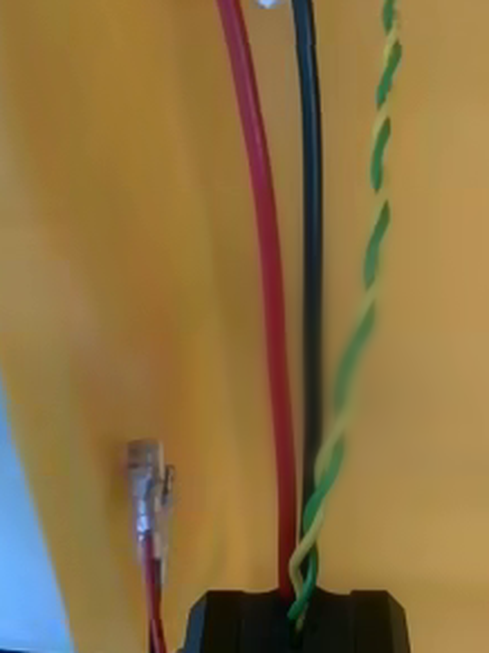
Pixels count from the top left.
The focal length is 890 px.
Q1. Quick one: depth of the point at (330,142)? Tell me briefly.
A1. Roughly 0.190 meters.

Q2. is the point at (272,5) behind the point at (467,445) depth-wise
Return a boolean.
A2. false

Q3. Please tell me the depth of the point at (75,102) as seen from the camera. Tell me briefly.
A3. Somewhere near 0.148 meters.

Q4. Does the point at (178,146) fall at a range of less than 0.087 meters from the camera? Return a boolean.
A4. false

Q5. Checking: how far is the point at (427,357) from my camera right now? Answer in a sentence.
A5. Its depth is about 0.218 meters.

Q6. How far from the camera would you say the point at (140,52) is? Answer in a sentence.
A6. The point at (140,52) sits about 0.178 meters away.

